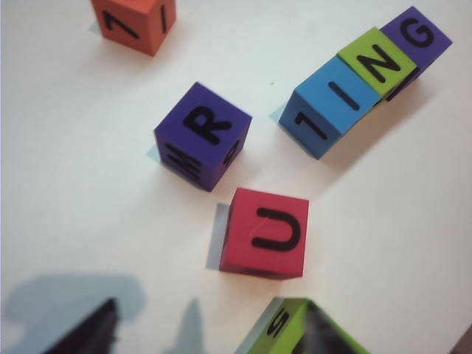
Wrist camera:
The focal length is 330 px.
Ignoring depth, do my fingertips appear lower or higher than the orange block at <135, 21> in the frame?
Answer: Lower
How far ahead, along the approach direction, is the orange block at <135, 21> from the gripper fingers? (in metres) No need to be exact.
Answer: About 0.24 m
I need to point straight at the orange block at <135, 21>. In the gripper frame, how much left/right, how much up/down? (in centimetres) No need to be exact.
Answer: Left 8 cm / up 6 cm
